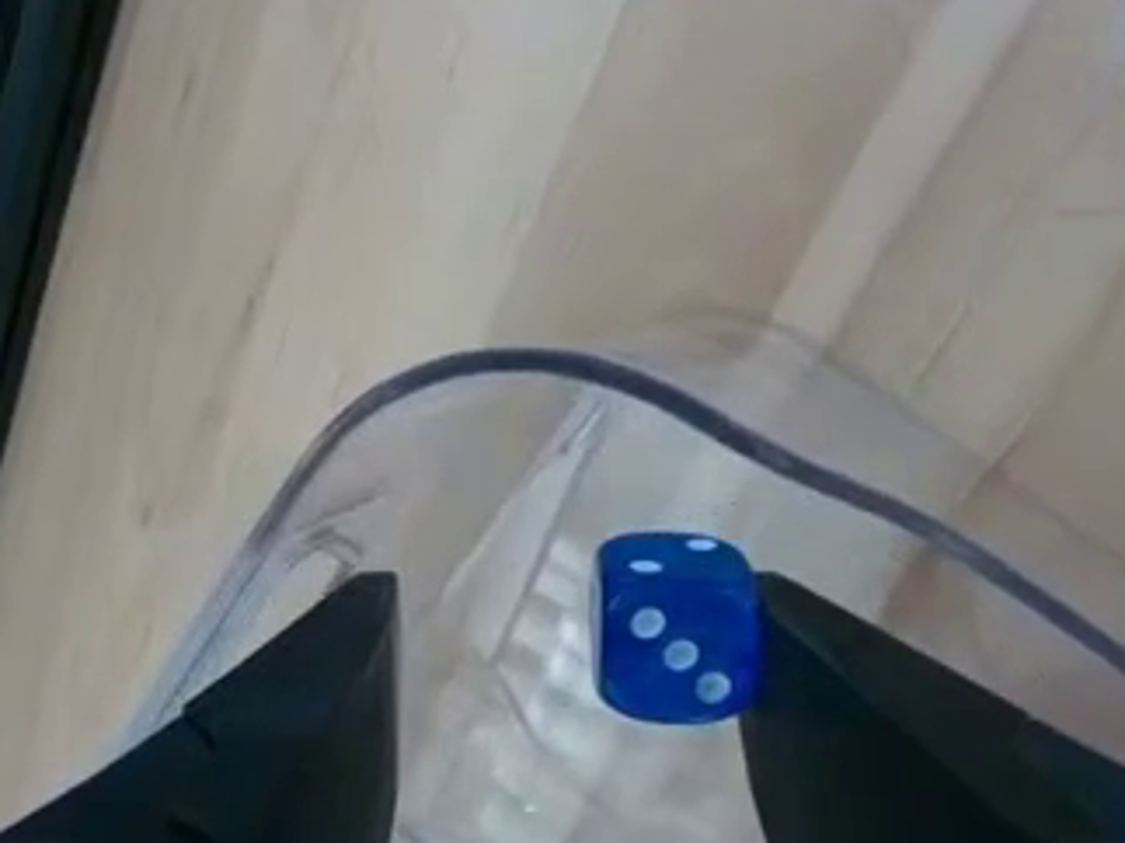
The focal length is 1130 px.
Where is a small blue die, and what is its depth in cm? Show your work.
Location: (677, 628)
Edges: (679, 534), (679, 722)
Span in pixels = 722 − 534 = 188 px
True span ≈ 1.7 cm
Depth = focal length × true span ÷ span in pixels = 1130 × 1.7 ÷ 188 = 10.2 cm
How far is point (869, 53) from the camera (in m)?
0.19
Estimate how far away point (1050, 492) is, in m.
0.19
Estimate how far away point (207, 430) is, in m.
0.25
